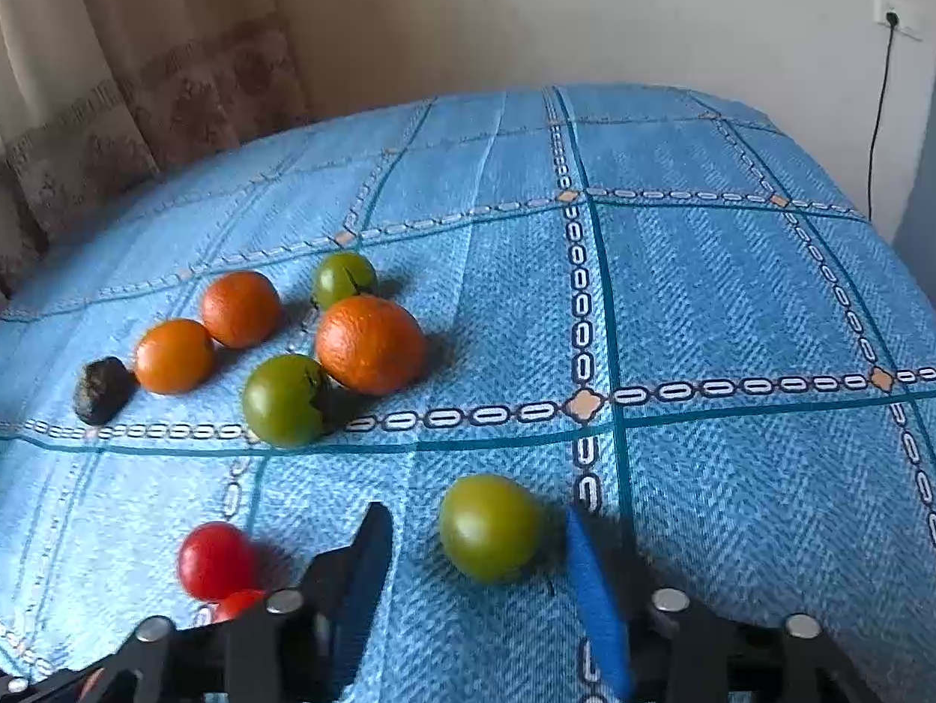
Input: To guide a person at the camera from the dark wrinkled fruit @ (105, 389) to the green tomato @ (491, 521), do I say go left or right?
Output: Right
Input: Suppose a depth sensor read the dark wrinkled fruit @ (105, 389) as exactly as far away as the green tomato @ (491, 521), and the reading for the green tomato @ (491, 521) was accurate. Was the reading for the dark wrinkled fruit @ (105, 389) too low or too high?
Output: Too low
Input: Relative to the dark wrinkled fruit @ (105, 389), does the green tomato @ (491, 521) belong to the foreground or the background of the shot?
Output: The foreground
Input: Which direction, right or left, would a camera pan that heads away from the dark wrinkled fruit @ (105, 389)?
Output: Right
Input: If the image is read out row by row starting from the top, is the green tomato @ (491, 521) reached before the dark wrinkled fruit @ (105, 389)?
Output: No
